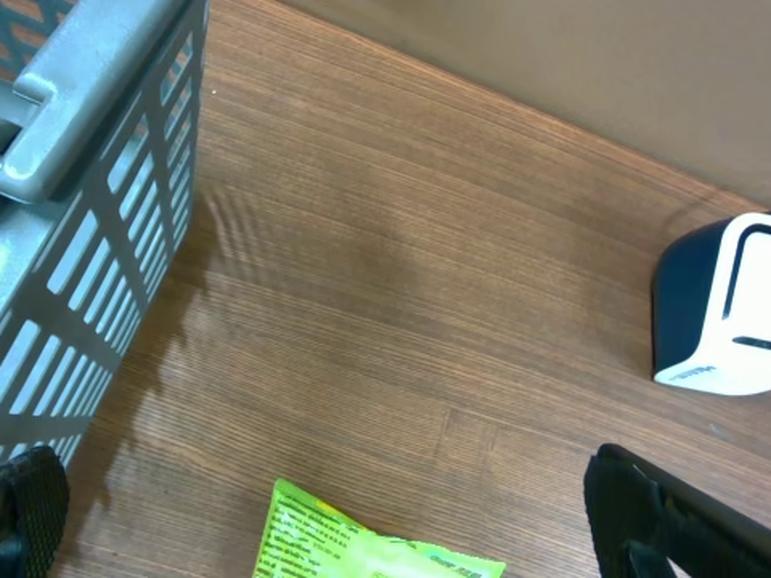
Q: Quick sanity check: is the grey plastic basket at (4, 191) closer than 40 millimeters to the end effector tips? Write 1 for yes and 0 for no.
A: 0
Q: In a straight line, how far is the white barcode scanner from the fingertips (mm)?
A: 392
Q: left/right distance from the fingertips to the green snack bag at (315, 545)
(in mm) Use signs: + is right.
A: -8
Q: How far to go forward till I'm level with the green snack bag (mm)?
A: 140
Q: how far is the green snack bag off the gripper line vertically in the hand cam
(in mm) Count down as positive.
A: 200
